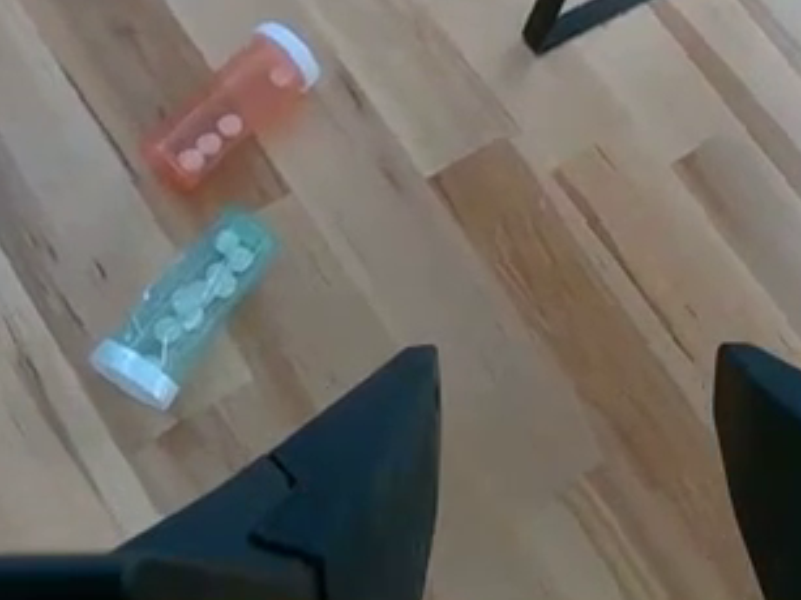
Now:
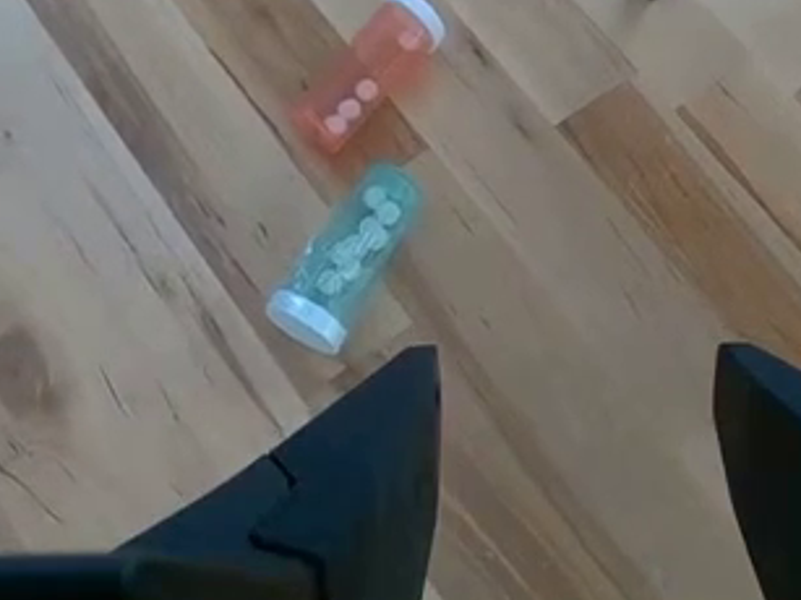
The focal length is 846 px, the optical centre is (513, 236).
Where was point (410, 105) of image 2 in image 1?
[276, 145]
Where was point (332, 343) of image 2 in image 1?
[161, 398]
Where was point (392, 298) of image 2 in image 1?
[235, 351]
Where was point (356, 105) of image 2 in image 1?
[216, 141]
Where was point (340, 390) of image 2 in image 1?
[166, 444]
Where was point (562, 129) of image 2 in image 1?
[433, 182]
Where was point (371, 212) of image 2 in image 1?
[221, 257]
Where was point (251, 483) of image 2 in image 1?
on the gripper
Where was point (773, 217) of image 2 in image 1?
[639, 289]
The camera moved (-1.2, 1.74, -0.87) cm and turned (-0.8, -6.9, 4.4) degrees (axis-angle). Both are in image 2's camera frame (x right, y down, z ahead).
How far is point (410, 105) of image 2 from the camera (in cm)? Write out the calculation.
In image 1: (276, 145)
Lens distortion: small
Without the rotation = (276, 145) rotated by (0.8, 6.9, -4.4) degrees = (376, 150)
Shift in y = 150 - 105 = 45 px
Pixels from centre = 150 - 236 = -86 px
Depth = (focal length · move down - pixels from centre · move ahead) / shift = (846 · 1.74 - (-86) · (-0.87)) / 45 = (1472.04 - 74.82) / 45 = 1397.22 / 45 = 31.0 cm
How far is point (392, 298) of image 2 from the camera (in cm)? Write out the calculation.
In image 1: (235, 351)
Lens distortion: small
Without the rotation = (235, 351) rotated by (0.8, 6.9, -4.4) degrees = (353, 352)
Shift in y = 352 - 298 = 54 px
Pixels from centre = 352 - 236 = 116 px
Depth = (focal length · move down - pixels from centre · move ahead) / shift = (846 · 1.74 - 116 · (-0.87)) / 54 = (1472.04 - (-100.92)) / 54 = 1572.96 / 54 = 29.1 cm
